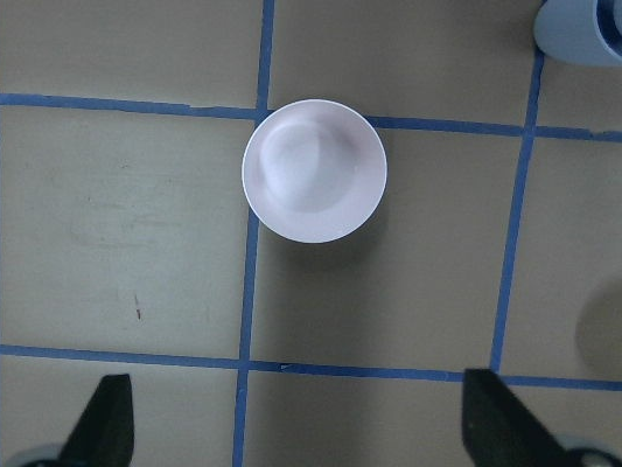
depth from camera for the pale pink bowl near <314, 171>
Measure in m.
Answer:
0.487 meters
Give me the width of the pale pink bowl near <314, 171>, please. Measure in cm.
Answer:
12.0 centimeters
